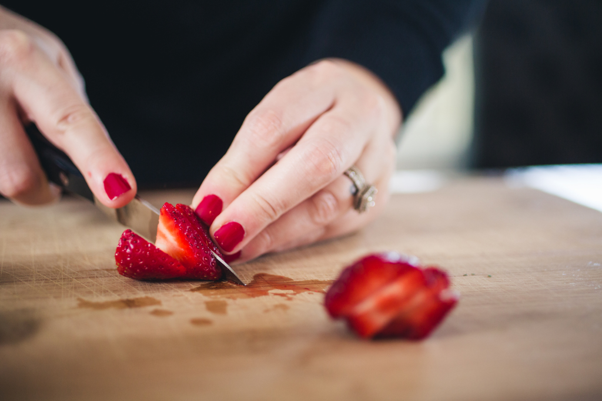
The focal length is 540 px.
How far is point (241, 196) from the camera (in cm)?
22.2
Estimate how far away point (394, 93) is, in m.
0.318
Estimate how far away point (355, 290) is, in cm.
16.9
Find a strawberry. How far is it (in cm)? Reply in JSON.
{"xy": [391, 297], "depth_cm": 16.6}
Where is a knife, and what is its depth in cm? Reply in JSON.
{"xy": [77, 186], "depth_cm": 25.4}
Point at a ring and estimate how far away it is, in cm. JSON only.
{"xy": [360, 190], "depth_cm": 26.4}
